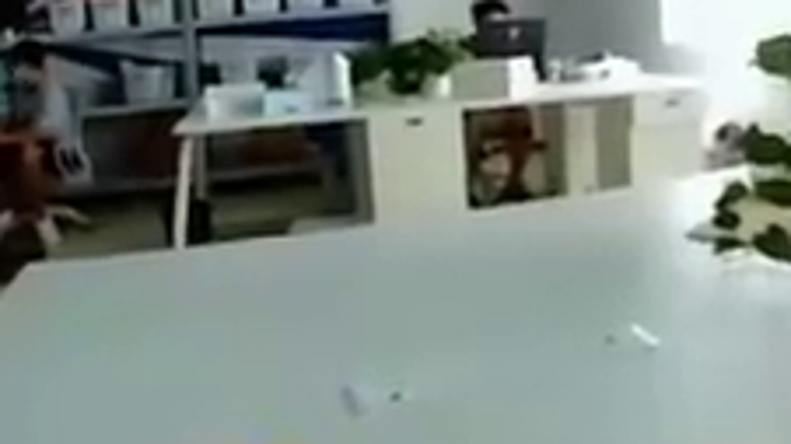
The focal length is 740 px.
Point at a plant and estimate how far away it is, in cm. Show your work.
Position in the image: (425, 57)
Endpoints: (354, 80), (463, 51)
Span in pixels = sqrt((463 - 354)^2 + (80 - 51)^2) = 113 px
True span: about 53.2 cm
Distance from the camera = focal length * true span / span in pixels = 740 * 53.2 / 113 = 348.4 cm
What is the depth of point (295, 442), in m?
0.549
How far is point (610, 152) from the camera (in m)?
3.580
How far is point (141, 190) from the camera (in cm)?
438.0
